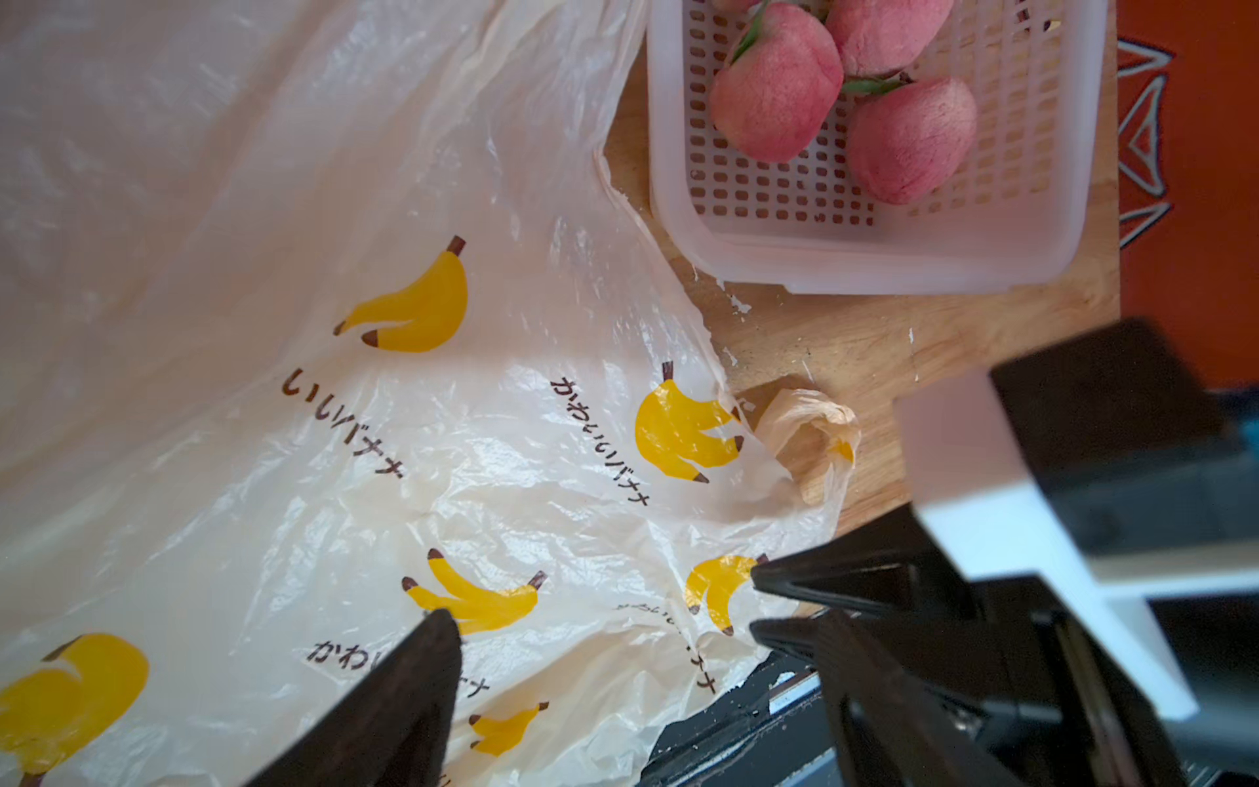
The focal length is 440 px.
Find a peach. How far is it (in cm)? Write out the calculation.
Position in the image: (780, 80)
Edge pixels: (730, 54), (826, 114)
Size in pixels = √((826 - 730)² + (114 - 54)²) = 113 px
Physical size ≈ 6.0 cm
Depth = focal length × physical size / size in pixels = 440 × 6.0 / 113 = 23.4 cm
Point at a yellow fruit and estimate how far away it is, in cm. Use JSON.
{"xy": [675, 419], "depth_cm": 25.5}
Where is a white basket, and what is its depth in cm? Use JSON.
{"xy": [784, 225], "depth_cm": 29.6}
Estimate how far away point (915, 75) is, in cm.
30.7
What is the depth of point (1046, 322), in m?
0.421
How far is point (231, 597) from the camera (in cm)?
17.3
